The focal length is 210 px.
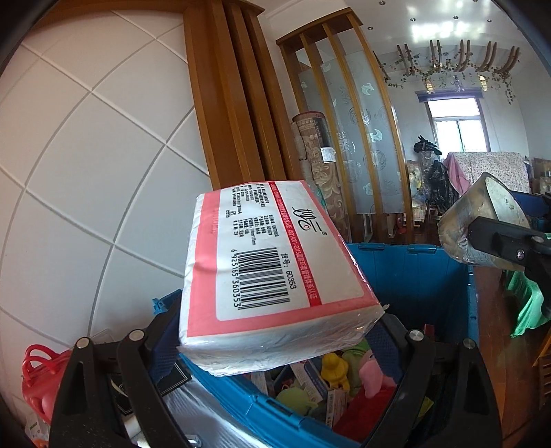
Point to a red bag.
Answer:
[38,376]

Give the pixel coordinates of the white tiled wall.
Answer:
[103,172]

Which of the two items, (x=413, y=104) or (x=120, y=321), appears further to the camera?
(x=413, y=104)

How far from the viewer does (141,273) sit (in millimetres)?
634

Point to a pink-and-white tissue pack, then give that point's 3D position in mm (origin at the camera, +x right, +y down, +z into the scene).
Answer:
(272, 272), at (-1, 17, 92)

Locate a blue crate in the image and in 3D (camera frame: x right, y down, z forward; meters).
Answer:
(413, 272), at (0.293, 0.082, 0.369)

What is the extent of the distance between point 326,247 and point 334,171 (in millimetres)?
1213

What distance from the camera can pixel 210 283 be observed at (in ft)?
0.29

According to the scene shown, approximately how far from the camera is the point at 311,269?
0.303ft

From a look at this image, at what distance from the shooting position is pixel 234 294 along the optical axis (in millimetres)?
85

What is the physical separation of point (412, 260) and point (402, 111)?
12.532 feet

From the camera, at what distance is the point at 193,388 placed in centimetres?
45.8

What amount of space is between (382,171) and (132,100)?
1427mm

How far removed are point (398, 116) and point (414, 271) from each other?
3.78 meters

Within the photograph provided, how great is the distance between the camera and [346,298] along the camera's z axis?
80 mm

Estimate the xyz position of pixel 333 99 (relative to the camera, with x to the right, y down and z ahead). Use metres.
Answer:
(0.417, -0.946, 1.233)

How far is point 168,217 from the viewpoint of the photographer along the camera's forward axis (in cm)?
71.7

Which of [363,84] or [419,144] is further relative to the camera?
[419,144]

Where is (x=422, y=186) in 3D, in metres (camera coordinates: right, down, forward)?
(2.514, -0.799, 2.883)

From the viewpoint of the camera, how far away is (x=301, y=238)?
0.11 metres

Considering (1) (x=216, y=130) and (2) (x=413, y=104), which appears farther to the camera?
(2) (x=413, y=104)

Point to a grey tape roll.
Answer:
[466,213]
